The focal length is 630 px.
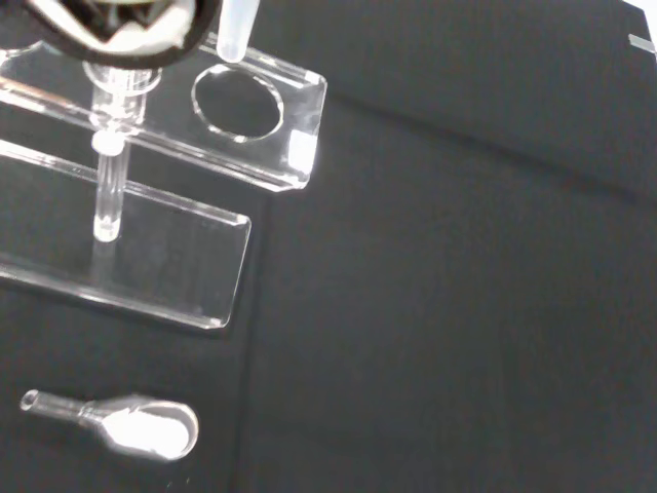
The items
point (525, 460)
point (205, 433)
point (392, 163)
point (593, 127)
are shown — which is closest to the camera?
point (205, 433)

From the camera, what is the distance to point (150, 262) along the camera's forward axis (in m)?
0.462

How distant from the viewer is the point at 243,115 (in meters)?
0.360

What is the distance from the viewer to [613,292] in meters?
0.628

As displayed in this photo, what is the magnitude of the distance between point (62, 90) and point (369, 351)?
0.302 metres

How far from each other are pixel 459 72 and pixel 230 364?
16.62 inches

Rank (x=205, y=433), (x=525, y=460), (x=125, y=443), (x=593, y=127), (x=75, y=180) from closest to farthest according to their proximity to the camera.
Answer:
(x=125, y=443) → (x=205, y=433) → (x=75, y=180) → (x=525, y=460) → (x=593, y=127)

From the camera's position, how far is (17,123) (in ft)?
1.549

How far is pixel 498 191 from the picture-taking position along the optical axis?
631 mm

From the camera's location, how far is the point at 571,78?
2.501ft

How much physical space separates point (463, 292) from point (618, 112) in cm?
37.1

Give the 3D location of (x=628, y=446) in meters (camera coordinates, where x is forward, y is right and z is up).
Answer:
(0.552, 0.259, -0.174)

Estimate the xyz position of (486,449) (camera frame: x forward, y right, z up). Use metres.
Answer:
(0.499, 0.122, -0.160)

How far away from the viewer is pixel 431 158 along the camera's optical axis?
618 millimetres

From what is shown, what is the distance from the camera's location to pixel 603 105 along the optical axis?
76.1 cm

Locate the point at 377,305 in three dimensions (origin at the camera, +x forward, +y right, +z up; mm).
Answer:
(520, 38, -48)

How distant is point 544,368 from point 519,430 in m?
0.067

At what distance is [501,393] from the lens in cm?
52.7

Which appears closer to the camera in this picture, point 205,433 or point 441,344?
point 205,433

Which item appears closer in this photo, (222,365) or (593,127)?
(222,365)

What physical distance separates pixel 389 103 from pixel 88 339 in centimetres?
36.6

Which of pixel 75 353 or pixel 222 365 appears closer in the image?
pixel 75 353
